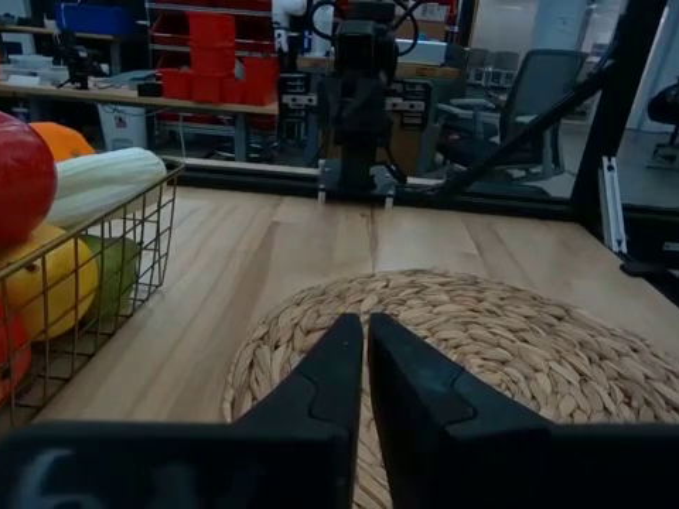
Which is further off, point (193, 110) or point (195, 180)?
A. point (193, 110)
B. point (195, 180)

A. point (193, 110)

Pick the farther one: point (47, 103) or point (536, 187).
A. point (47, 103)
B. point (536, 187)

A. point (47, 103)

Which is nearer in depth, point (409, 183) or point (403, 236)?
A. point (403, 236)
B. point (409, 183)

A. point (403, 236)

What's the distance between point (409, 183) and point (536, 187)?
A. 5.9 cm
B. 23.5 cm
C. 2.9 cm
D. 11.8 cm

B. 23.5 cm

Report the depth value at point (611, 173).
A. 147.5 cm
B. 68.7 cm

B. 68.7 cm

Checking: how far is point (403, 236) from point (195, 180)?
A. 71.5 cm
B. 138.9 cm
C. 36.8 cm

C. 36.8 cm

